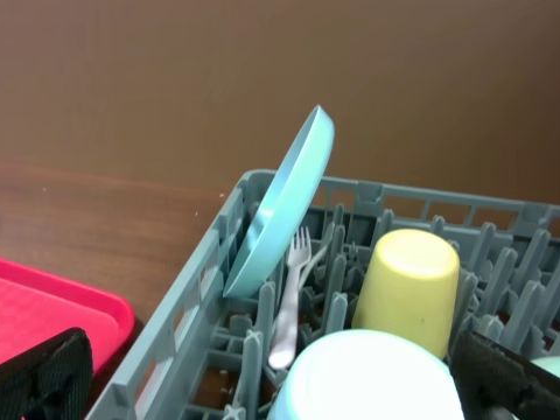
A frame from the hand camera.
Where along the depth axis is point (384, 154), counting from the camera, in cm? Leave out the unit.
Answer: 57.6
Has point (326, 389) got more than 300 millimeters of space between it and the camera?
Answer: no
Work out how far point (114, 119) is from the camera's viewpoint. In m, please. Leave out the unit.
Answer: 0.619
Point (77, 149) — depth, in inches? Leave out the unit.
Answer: 25.7
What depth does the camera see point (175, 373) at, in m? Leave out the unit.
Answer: 0.241
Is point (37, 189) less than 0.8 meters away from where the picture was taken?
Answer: yes
